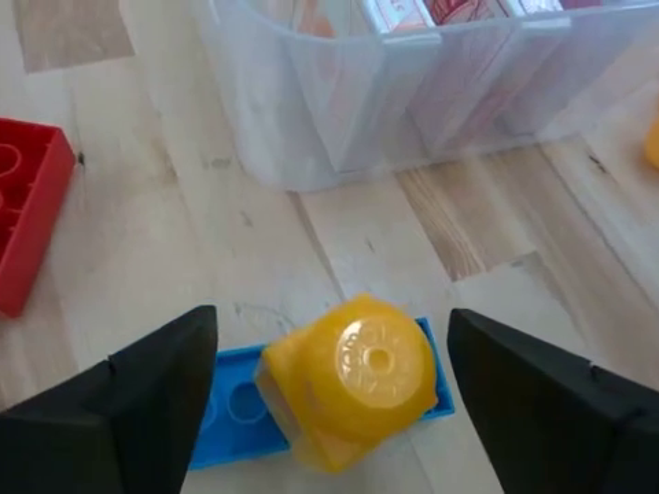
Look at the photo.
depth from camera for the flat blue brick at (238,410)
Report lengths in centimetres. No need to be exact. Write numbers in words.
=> fourteen centimetres
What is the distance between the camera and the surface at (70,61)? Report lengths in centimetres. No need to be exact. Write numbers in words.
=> nineteen centimetres
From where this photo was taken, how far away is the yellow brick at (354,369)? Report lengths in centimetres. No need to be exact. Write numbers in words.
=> nine centimetres
